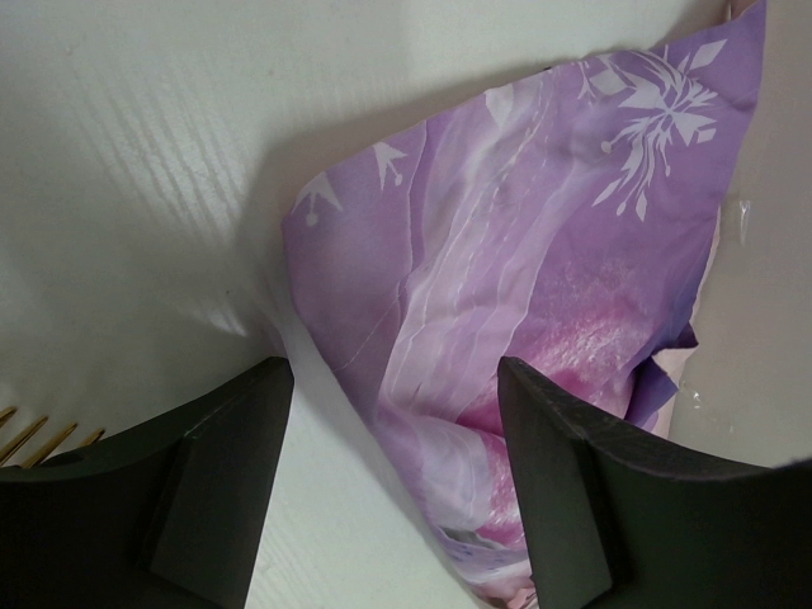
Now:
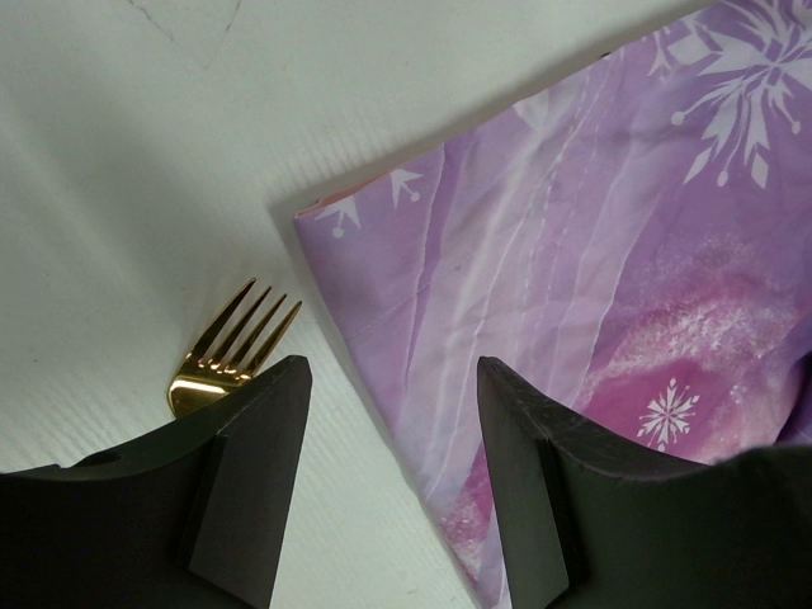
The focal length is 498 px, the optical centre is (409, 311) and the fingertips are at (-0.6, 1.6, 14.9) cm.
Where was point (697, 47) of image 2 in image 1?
[615, 81]
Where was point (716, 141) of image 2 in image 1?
[626, 173]
